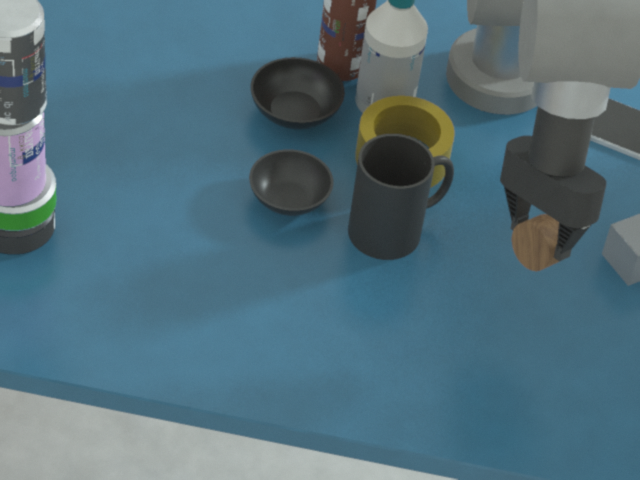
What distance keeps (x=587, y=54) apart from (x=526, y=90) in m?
0.45

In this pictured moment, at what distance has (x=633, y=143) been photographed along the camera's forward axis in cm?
207.2

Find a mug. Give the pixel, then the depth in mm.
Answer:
(390,208), 1867 mm

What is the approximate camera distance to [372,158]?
191.1 centimetres

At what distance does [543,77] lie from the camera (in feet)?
5.41

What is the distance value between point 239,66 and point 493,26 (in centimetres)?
30.3

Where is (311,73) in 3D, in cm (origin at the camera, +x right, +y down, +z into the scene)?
(-1.0, -19.3, 208.4)

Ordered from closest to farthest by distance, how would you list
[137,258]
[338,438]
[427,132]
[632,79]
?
[632,79] → [338,438] → [137,258] → [427,132]

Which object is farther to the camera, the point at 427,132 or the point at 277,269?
the point at 427,132

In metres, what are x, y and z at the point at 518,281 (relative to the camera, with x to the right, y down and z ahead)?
(0.213, 0.045, 1.924)

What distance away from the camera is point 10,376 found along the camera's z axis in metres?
1.79

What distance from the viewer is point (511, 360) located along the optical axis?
6.068ft

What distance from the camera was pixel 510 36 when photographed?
2.04 meters

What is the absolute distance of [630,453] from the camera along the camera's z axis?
1.78 metres

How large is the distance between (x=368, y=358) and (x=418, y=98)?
1.146ft

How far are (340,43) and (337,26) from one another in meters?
0.02

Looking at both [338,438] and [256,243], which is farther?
[256,243]

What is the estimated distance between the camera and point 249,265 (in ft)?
6.25
